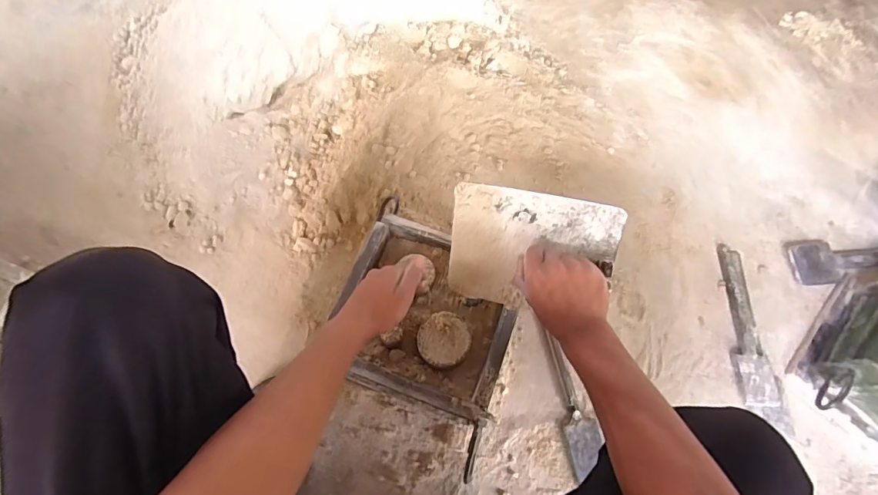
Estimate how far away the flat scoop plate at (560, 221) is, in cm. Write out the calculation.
Endpoints: (451, 234), (614, 261)
Real span ≈ 21.6 cm
Span in the image = √((614 - 451)² + (261 - 234)²) = 165 px
Focal length ≈ 440 px
Distance = focal length · real span / span in the image = 440 · 21.6 / 165 = 57.6 cm
